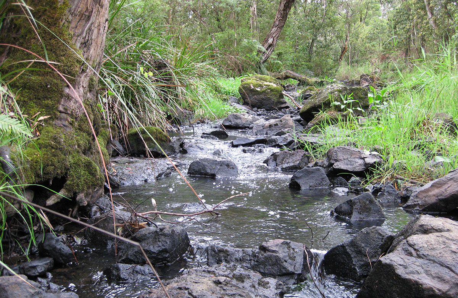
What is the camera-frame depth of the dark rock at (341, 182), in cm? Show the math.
Edges: (332, 182), (347, 181)
Actual size parallel to the image plane ~ 18.0 cm
Apparent size = sqrt((347 - 332)**2 + (182 - 181)**2) = 15 px
Focal length ~ 320 px
Distance = focal length * actual size / apparent size = 320 * 18.0 / 15 = 384.0 cm
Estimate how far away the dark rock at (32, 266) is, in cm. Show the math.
Edges: (15, 271), (53, 260)
Actual size parallel to the image plane ~ 23.3 cm
Apparent size = sqrt((53 - 15)**2 + (271 - 260)**2) = 40 px
Distance = focal length * actual size / apparent size = 320 * 23.3 / 40 = 186.4 cm
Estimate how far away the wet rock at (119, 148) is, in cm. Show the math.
Edges: (113, 139), (113, 156)
Actual size parallel to the image plane ~ 24.3 cm
Apparent size = 156 - 139 = 17 px
Distance = focal length * actual size / apparent size = 320 * 24.3 / 17 = 457.4 cm
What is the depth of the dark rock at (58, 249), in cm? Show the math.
Edges: (42, 241), (71, 262)
Actual size parallel to the image plane ~ 22.3 cm
Apparent size = sqrt((71 - 42)**2 + (262 - 241)**2) = 36 px
Distance = focal length * actual size / apparent size = 320 * 22.3 / 36 = 198.2 cm
